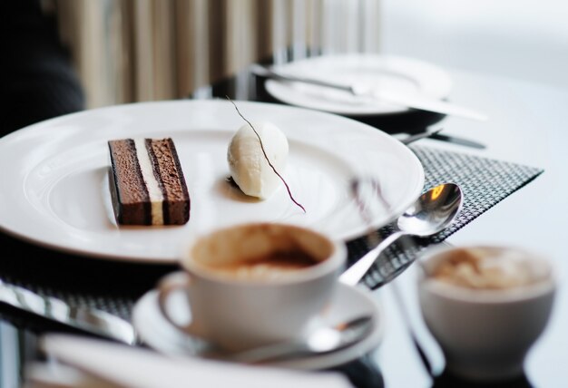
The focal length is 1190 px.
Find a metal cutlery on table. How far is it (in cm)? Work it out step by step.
Pixel: (378, 93)
Opposite edges: (251, 68), (485, 117)
Apparent span = sqrt((485 - 251)^2 + (117 - 68)^2) = 239 px
Physical span: about 21.4 cm
Depth = focal length * physical span / apparent span = 1190 * 21.4 / 239 = 106.6 cm
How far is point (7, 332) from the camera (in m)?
0.718
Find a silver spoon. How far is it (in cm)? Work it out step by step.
Pixel: (303, 344)
Opposite edges: (203, 355), (372, 328)
Apparent span = sqrt((372 - 203)^2 + (355 - 328)^2) = 171 px
Physical span: about 9.4 cm
Depth = focal length * physical span / apparent span = 1190 * 9.4 / 171 = 65.4 cm
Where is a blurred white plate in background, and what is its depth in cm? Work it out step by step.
Pixel: (363, 75)
Opposite edges: (265, 86), (450, 79)
Apparent span = sqrt((450 - 265)^2 + (86 - 79)^2) = 185 px
Physical span: about 18.8 cm
Depth = focal length * physical span / apparent span = 1190 * 18.8 / 185 = 120.9 cm
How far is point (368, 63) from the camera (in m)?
1.255
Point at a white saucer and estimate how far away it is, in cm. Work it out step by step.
Pixel: (332, 315)
Opposite edges: (136, 329), (383, 327)
Apparent span = sqrt((383 - 136)^2 + (329 - 327)^2) = 247 px
Physical span: about 13.7 cm
Depth = focal length * physical span / apparent span = 1190 * 13.7 / 247 = 66.0 cm
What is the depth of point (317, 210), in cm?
86.2
